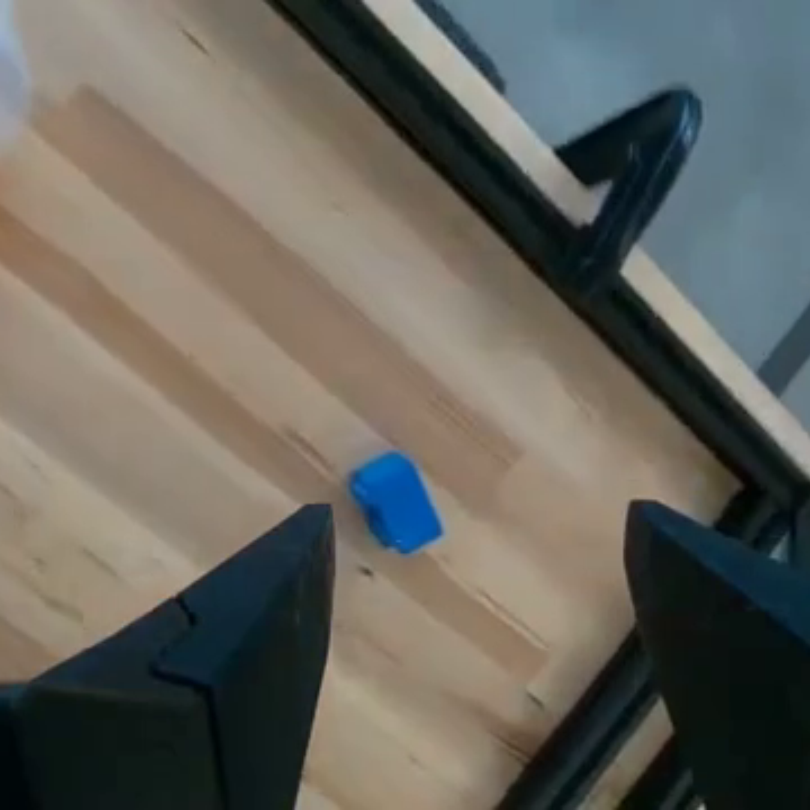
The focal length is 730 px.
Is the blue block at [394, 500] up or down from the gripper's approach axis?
down

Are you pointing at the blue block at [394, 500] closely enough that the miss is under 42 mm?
no

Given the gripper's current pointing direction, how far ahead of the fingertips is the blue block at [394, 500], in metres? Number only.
0.15

